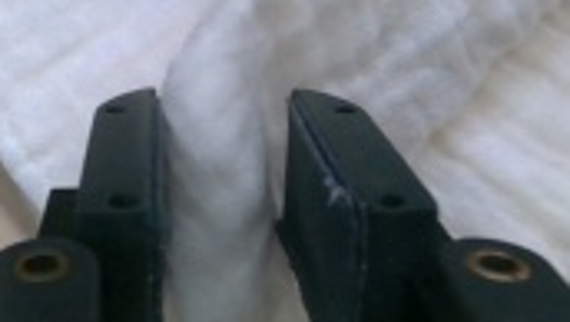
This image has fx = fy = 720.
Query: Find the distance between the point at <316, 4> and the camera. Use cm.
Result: 11.0 centimetres
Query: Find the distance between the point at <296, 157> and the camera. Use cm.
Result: 9.3 centimetres
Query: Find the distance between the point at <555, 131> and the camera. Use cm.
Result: 11.9 centimetres
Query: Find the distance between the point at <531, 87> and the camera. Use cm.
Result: 12.1 centimetres
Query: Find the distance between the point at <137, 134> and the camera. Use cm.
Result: 8.8 centimetres
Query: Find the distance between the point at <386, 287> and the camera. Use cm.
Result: 7.4 centimetres
